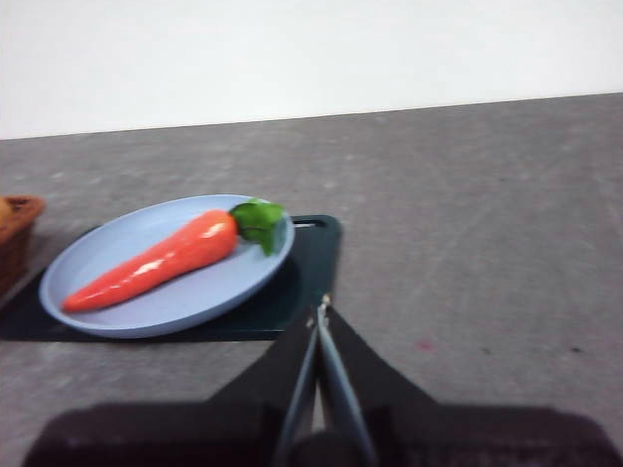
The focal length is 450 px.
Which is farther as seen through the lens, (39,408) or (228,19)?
(228,19)

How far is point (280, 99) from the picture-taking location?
0.764 m

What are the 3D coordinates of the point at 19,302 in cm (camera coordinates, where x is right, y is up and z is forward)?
(-24.2, -5.8, 37.7)

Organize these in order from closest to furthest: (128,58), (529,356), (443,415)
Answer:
(443,415) → (529,356) → (128,58)

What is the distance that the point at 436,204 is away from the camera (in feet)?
1.485

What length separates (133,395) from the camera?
0.287 m

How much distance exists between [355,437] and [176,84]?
79.1 centimetres

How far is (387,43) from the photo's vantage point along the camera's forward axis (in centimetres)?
69.8

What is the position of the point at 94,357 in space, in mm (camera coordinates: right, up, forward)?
(-153, -87, 320)

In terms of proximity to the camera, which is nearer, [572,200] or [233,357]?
[233,357]

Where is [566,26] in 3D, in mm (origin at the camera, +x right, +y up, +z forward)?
(376, 306, 653)

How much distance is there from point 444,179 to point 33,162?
2.087 ft

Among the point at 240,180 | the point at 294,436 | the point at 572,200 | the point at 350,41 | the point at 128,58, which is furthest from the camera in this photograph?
the point at 128,58

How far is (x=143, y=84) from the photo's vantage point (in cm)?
78.0

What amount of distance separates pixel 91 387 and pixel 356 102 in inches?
23.56

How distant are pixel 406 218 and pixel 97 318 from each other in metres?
0.282

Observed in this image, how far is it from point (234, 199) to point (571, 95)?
1.905 ft

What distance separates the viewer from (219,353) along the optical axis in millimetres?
309

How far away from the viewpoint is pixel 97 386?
29.6cm

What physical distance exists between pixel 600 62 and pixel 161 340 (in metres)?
0.730

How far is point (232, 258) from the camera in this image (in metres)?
0.395

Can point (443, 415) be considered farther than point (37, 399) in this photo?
No

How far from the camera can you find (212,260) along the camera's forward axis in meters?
0.382
